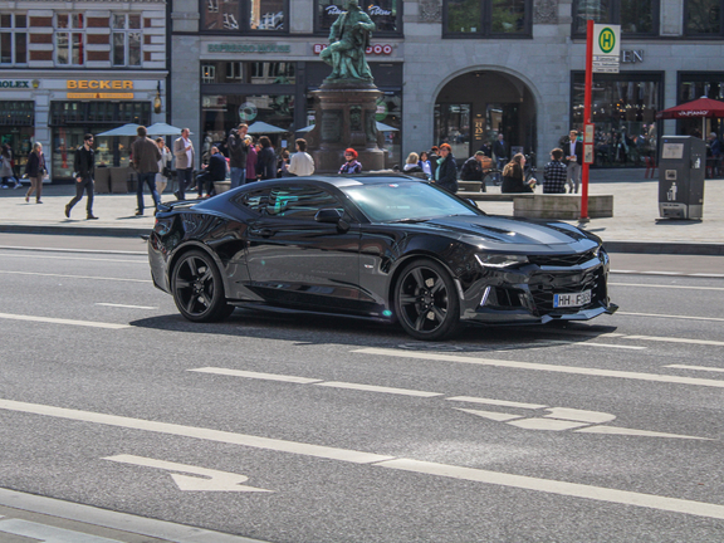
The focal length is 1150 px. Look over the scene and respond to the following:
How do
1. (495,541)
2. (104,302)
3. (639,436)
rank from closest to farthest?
(495,541) < (639,436) < (104,302)

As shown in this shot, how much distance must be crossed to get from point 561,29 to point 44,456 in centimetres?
4053

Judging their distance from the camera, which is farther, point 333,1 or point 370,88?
point 333,1

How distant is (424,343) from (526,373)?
1406mm

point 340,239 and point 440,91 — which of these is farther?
point 440,91

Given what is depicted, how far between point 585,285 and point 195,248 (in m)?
3.60

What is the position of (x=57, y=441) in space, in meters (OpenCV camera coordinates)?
(-1.59, 0.89, 6.03)

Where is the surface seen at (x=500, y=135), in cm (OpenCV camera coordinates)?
(540, -530, 4463)

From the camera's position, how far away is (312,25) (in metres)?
44.1

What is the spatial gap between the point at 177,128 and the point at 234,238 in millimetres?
30746

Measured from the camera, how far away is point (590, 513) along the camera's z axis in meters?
4.60

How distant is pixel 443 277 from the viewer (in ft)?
28.8

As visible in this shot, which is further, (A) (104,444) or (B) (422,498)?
(A) (104,444)

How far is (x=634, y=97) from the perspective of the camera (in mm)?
44294

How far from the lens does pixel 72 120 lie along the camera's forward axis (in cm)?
4425

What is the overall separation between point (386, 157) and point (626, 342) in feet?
70.1

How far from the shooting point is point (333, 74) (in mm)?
28384

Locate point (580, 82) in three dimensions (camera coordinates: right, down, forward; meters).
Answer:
(8.38, -7.27, 44.13)

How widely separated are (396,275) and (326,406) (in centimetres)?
255

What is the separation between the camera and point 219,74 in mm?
44094

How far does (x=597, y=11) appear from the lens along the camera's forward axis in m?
43.9

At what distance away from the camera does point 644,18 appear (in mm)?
44072

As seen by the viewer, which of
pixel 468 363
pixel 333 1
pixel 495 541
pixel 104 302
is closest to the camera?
pixel 495 541
